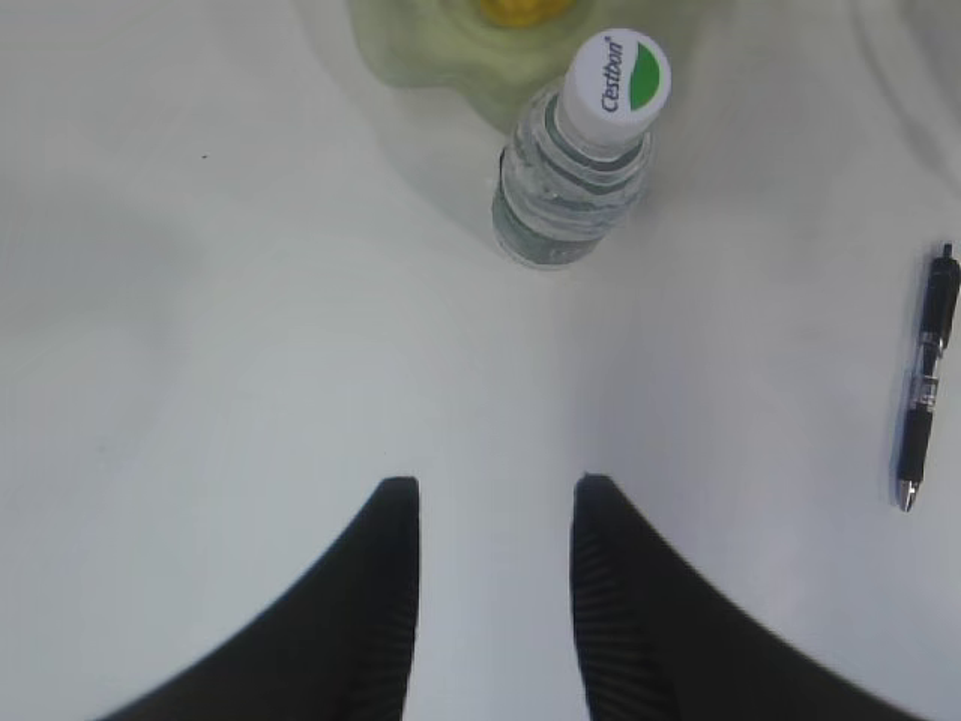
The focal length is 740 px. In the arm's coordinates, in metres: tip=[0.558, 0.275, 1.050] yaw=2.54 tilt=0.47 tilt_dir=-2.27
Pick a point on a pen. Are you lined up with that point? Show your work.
Pen: pixel (946, 274)
Going straight down, the gripper lands at: (461, 455)
Offset right in the picture ≈ 0.261 m
Offset up in the picture ≈ 0.100 m
Picture right, in the arm's axes = (cos(yaw), sin(yaw)) = (cos(2.54), sin(2.54)) = (-0.824, 0.566)
Picture up, in the arm's axes = (-sin(yaw), cos(yaw)) = (-0.566, -0.824)
Move = offset right · picture right + offset up · picture up = 0.261 · (-0.824, 0.566) + 0.100 · (-0.566, -0.824) = (-0.272, 0.065) m
New position = tip + move = (0.558, 0.275) + (-0.272, 0.065) = (0.286, 0.340) m
Distance to move = √((-0.272)² + 0.065²) = 0.280 m
Lined up (within 0.02 m)? 0.280 ≥ 0.02, so no
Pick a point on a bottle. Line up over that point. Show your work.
Bottle: pixel (575, 158)
Going straight down, the gripper lands at: (461, 455)
Offset right in the picture ≈ 0.036 m
Offset up in the picture ≈ 0.113 m
Picture right, in the arm's axes = (cos(yaw), sin(yaw)) = (cos(2.54), sin(2.54)) = (-0.824, 0.566)
Picture up, in the arm's axes = (-sin(yaw), cos(yaw)) = (-0.566, -0.824)
Move = offset right · picture right + offset up · picture up = 0.036 · (-0.824, 0.566) + 0.113 · (-0.566, -0.824) = (-0.094, -0.073) m
New position = tip + move = (0.558, 0.275) + (-0.094, -0.073) = (0.464, 0.202) m
Distance to move = √((-0.094)² + (-0.073)²) = 0.119 m
Lined up before moving (within 0.02 m)? 0.119 ≥ 0.02, so no
